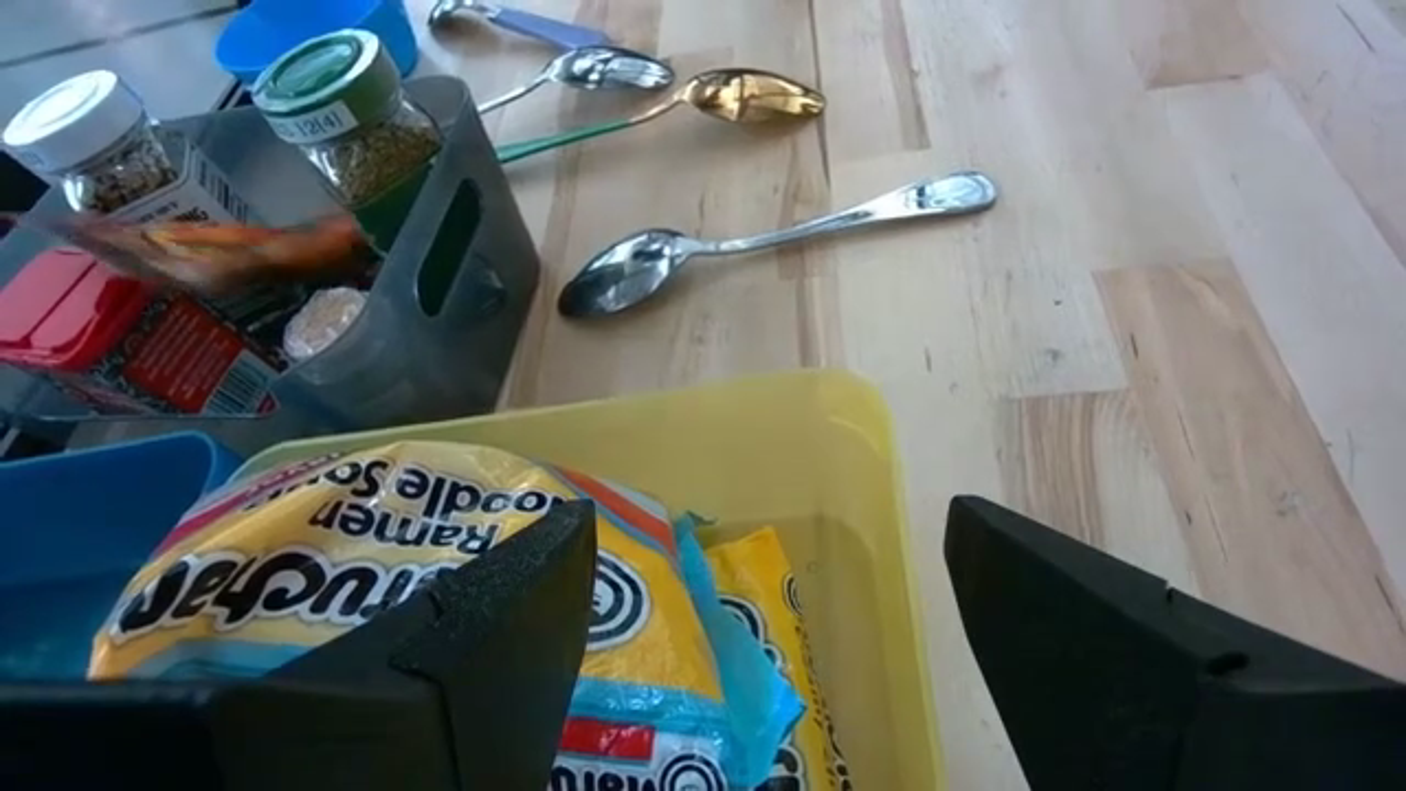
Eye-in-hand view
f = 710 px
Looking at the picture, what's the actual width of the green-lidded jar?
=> 0.039 m
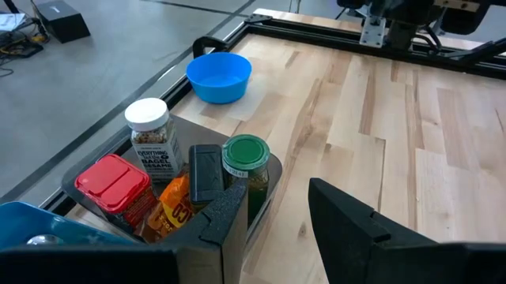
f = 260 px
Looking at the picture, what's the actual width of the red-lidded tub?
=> 0.048 m
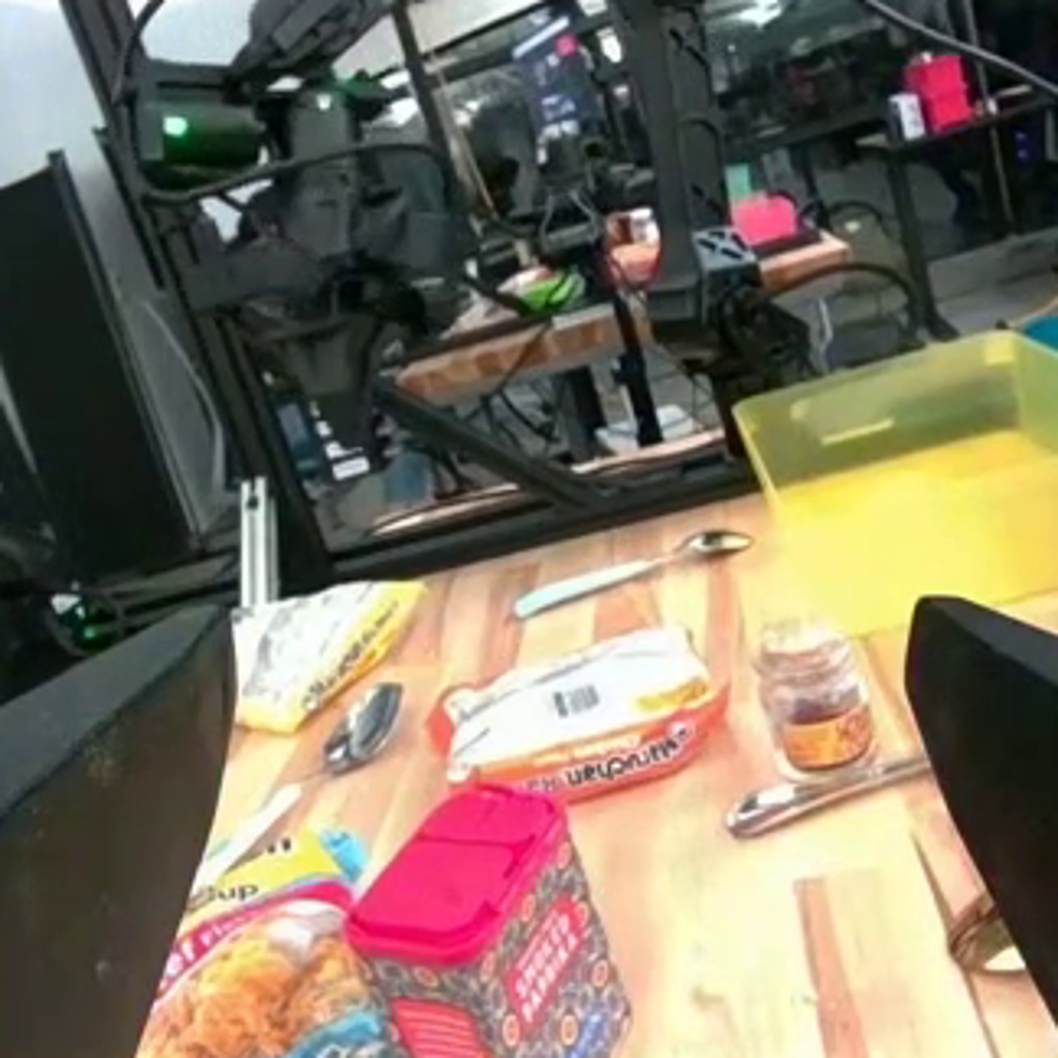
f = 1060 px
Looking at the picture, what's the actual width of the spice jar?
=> 0.039 m
